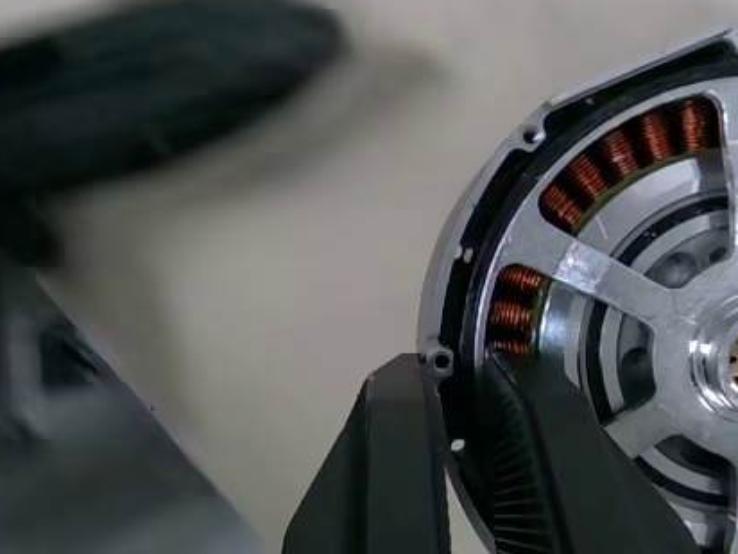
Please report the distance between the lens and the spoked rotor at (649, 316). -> I'd say 92 mm.
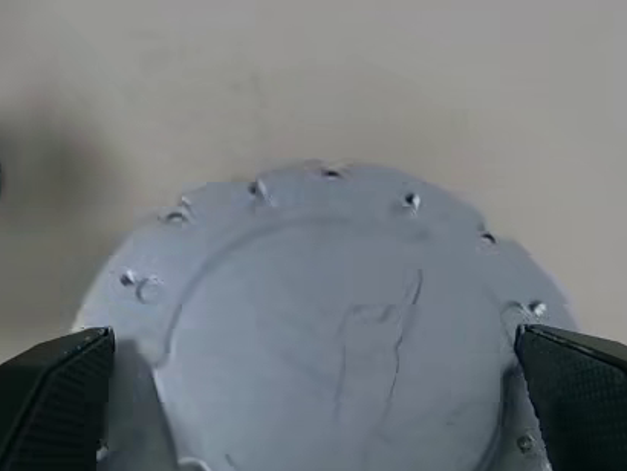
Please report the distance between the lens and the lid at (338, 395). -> I'd say 96 mm.
